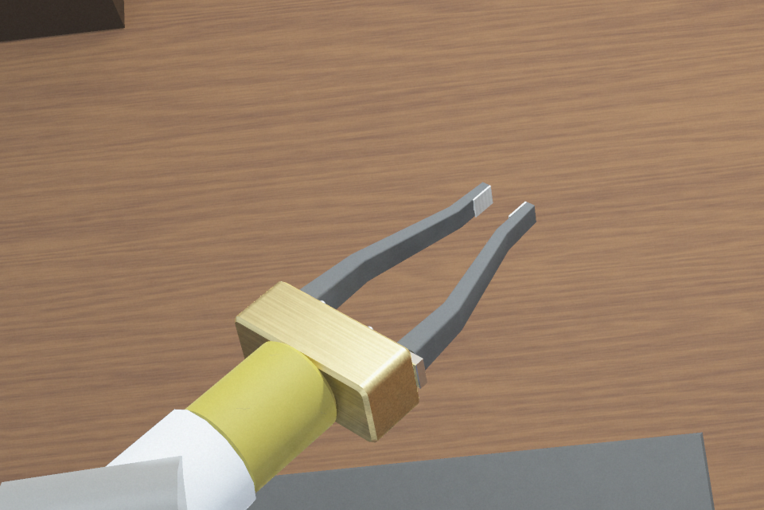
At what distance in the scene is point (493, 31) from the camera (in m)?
2.154

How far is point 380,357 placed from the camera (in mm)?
822

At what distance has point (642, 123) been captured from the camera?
2.094 m

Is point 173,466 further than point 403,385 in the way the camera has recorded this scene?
No

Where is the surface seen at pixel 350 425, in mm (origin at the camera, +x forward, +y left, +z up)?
(837, 16, -85)

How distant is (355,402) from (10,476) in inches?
49.73

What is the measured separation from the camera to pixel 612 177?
2.071 meters

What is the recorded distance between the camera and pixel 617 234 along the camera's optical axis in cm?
204.4

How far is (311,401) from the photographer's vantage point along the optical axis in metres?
0.818

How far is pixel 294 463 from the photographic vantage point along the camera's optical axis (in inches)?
77.61

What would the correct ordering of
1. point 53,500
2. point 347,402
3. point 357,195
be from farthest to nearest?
point 357,195 → point 347,402 → point 53,500

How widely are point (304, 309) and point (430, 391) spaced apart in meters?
1.147

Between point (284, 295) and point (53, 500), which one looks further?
point (284, 295)

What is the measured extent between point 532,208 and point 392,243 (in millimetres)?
80

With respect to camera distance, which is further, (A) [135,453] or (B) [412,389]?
(B) [412,389]

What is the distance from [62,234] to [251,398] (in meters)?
1.336

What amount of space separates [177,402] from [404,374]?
1.215 m

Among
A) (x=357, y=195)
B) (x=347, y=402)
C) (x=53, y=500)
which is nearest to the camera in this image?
(x=53, y=500)

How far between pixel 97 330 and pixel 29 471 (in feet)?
0.622

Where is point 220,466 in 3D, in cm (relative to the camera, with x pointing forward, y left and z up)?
(78.5, 7.6, -10.0)

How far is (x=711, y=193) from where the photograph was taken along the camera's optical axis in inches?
80.88

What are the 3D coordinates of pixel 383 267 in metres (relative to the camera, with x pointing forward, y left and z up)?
(0.908, -0.001, -0.007)

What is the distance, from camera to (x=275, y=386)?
812 millimetres
